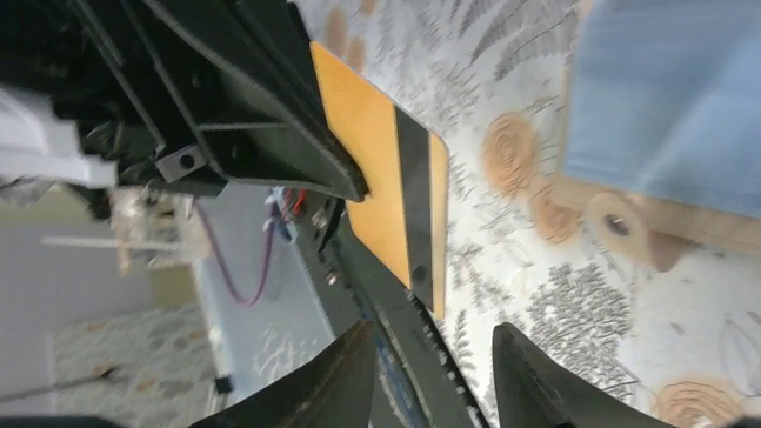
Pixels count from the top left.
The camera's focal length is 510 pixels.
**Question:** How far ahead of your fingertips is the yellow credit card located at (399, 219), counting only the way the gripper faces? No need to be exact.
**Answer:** 3 centimetres.

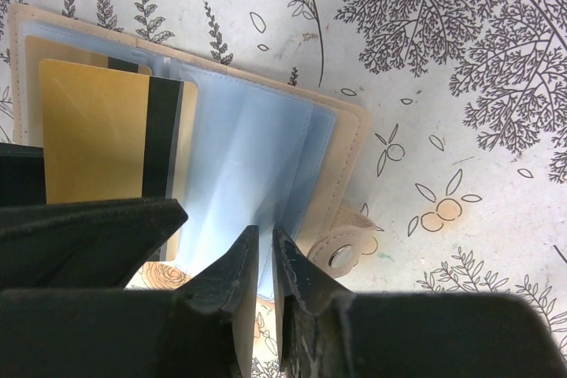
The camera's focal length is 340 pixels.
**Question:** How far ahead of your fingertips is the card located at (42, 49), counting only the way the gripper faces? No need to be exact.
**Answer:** 6 centimetres.

